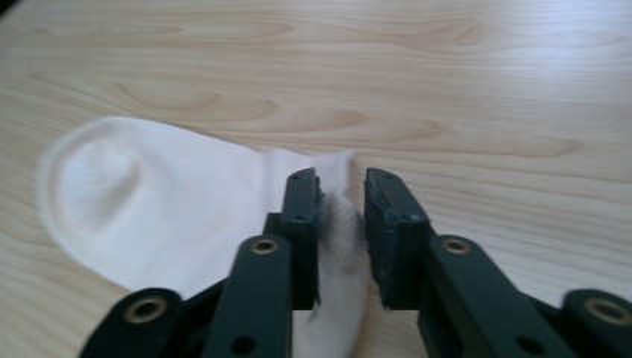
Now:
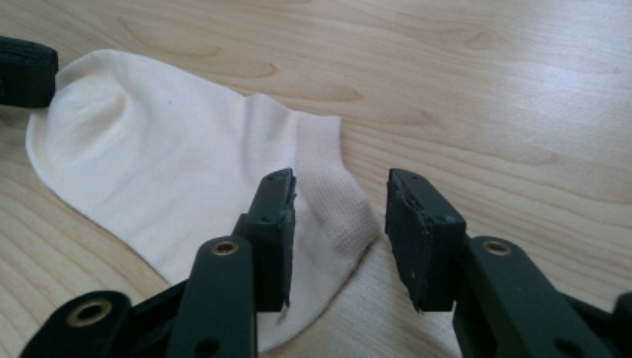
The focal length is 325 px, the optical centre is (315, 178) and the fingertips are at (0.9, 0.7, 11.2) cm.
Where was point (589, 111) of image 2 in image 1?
[600, 88]
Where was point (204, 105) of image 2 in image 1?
[222, 164]
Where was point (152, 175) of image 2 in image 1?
[183, 238]
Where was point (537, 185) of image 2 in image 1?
[561, 178]
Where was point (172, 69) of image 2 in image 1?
[182, 132]
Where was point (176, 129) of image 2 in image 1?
[198, 190]
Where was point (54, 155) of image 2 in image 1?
[81, 230]
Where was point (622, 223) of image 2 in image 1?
out of view
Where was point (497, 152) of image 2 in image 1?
[512, 150]
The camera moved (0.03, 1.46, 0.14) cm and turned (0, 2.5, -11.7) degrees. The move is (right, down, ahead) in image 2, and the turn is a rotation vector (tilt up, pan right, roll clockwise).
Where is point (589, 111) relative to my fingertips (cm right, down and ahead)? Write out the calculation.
In image 1: (600, 88)
Lens distortion: small
Corrected for the turn = (600, 88) rotated by (0, -2.5, 11.7) degrees = (588, 147)
Shift in y = 147 − 111 = 36 px
Pixels from centre = 147 − 178 = -31 px
Depth = (focal length × move down − pixels from centre × move ahead) / shift = (325 × 1.46 − (-31) × 0.14) / 36 = (474.5 − (-4.34)) / 36 = 478.84 / 36 = 13.3 cm
Right of the camera = (x − centre x) × depth / focal length = (589 − 315) × 13.3 / 325 = 11.2 cm
Down from the camera = (y − centre y) × depth / focal length = (111 − 178) × 13.3 / 325 = -2.7 cm
Offset = (right, down, depth) − fingertips = (11.2, -2.7, 13.3) − (0.9, 0.7, 11.2) = (10.3, -3.4, 2.1) cm
Between the fingers? no
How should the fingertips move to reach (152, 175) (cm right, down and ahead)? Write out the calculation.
In image 1: (183, 238)
Lens distortion: small
Corrected for the turn = (183, 238) rotated by (0, -2.5, 11.7) degrees = (157, 209)
Shift in y = 209 − 175 = 34 px
Pixels from centre = 209 − 178 = 31 px
Depth = (focal length × move down − pixels from centre × move ahead) / shift = (325 × 1.46 − 31 × 0.14) / 34 = (474.5 − 4.34) / 34 = 470.16 / 34 = 13.8 cm
Right of the camera = (x − centre x) × depth / focal length = (152 − 315) × 13.8 / 325 = -6.9 cm
Down from the camera = (y − centre y) × depth / focal length = (175 − 178) × 13.8 / 325 = -0.1 cm
Offset = (right, down, depth) − fingertips = (-6.9, -0.1, 13.8) − (0.9, 0.7, 11.2) = (-7.8, -0.8, 2.6) cm
Between the fingers? no
